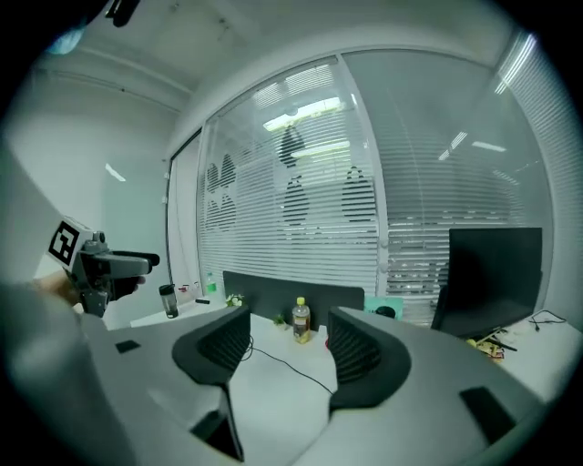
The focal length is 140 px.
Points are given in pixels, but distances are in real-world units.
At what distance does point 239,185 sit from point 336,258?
732 mm

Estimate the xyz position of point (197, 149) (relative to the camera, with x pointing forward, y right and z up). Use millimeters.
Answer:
(1118, -984, 921)

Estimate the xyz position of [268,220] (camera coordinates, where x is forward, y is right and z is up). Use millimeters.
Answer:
(728, -126, 93)

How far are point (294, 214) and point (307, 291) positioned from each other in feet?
1.19

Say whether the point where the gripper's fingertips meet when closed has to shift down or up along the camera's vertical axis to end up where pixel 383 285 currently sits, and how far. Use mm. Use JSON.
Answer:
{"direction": "down", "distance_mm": 129}

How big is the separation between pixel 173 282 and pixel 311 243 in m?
1.90

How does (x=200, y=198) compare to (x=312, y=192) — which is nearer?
(x=312, y=192)

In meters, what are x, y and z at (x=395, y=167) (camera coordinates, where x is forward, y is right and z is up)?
(0.435, 0.415, 0.284)

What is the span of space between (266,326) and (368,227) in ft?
2.19

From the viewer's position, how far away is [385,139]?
43.8 centimetres

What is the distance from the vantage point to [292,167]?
25.88 inches

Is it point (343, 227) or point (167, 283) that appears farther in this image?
point (167, 283)

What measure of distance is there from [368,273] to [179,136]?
7.800 feet

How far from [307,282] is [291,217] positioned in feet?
1.05

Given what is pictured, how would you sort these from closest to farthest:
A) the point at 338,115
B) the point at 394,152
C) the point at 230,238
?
1. the point at 394,152
2. the point at 338,115
3. the point at 230,238

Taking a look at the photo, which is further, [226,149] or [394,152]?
[226,149]

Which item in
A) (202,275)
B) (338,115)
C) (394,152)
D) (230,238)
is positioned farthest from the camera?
(202,275)

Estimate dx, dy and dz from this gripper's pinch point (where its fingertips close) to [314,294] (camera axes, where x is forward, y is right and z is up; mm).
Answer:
(442, 103, -184)

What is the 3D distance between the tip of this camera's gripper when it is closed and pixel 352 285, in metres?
0.52

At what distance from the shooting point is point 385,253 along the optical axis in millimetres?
451

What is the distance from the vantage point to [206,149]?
38.85 inches

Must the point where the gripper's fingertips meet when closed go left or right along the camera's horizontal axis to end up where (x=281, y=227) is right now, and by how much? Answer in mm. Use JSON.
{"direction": "left", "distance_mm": 48}

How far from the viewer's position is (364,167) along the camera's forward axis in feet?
1.65

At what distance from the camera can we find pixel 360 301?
47.0 centimetres

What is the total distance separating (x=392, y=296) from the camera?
1.483 ft

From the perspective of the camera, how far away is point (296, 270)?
2.144 ft

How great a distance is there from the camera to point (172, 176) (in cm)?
137.1
